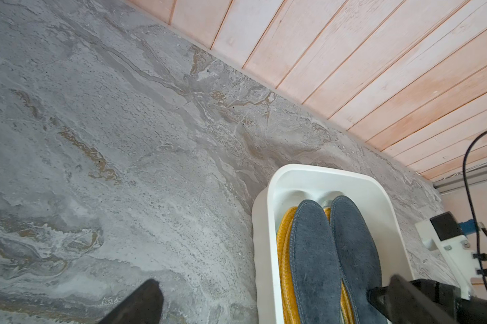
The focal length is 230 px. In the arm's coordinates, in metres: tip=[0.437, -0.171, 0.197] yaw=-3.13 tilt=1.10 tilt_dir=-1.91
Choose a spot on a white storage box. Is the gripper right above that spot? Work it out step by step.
White storage box: at (297, 183)
Going straight down, the gripper lands at: (174, 294)
Gap right in the picture ≈ 0.129 m
Gap up in the picture ≈ 0.128 m
Picture right, in the arm's axes = (cos(yaw), sin(yaw)) = (cos(-3.13), sin(-3.13)) = (-1.000, -0.012)
Picture up, in the arm's axes = (-sin(yaw), cos(yaw)) = (0.012, -1.000)
Move = gap right × picture right + gap up × picture up = 0.129 × (-1.000, -0.012) + 0.128 × (0.012, -1.000) = (-0.127, -0.130) m
New position = tip + move = (0.437, -0.171) + (-0.127, -0.130) = (0.310, -0.301) m
Distance to move = √((-0.127)² + (-0.130)²) = 0.182 m
Lined up (within 0.02 m)? 0.182 ≥ 0.02, so no
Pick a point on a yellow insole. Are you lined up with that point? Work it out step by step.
Yellow insole: at (291, 310)
Going straight down, the gripper lands at: (174, 294)
Gap right in the picture ≈ 0.114 m
Gap up in the picture ≈ -0.015 m
Picture right, in the arm's axes = (cos(yaw), sin(yaw)) = (cos(-3.13), sin(-3.13)) = (-1.000, -0.012)
Picture up, in the arm's axes = (-sin(yaw), cos(yaw)) = (0.012, -1.000)
Move = gap right × picture right + gap up × picture up = 0.114 × (-1.000, -0.012) + (-0.015) × (0.012, -1.000) = (-0.114, 0.014) m
New position = tip + move = (0.437, -0.171) + (-0.114, 0.014) = (0.323, -0.157) m
Distance to move = √((-0.114)² + 0.014²) = 0.115 m
Lined up (within 0.02 m)? 0.115 ≥ 0.02, so no
